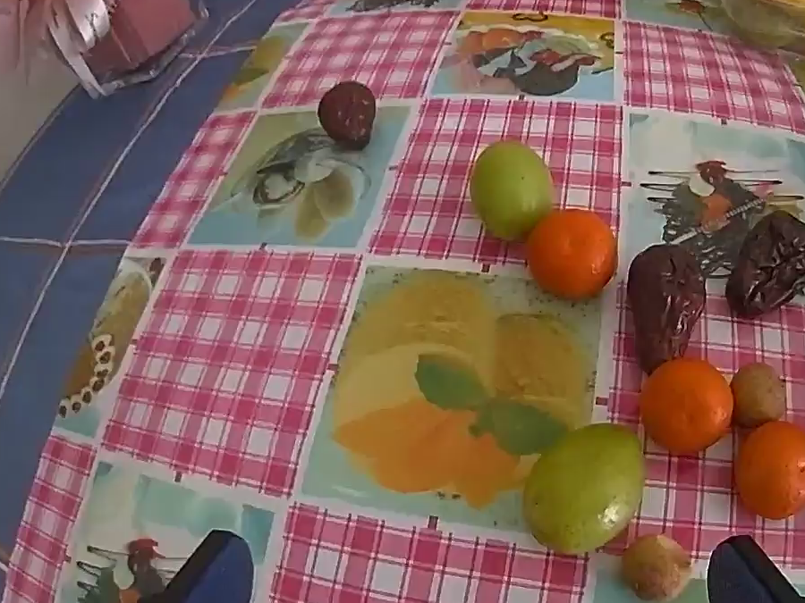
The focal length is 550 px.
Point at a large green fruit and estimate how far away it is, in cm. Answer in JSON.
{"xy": [582, 489], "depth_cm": 17.2}
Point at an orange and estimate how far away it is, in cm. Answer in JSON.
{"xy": [776, 461], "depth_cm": 16.9}
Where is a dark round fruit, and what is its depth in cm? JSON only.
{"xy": [349, 105], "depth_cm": 27.3}
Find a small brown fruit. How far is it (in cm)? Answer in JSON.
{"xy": [652, 565], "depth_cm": 16.6}
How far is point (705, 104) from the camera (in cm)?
27.6
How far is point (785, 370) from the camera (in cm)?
21.0
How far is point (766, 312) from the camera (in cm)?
21.3
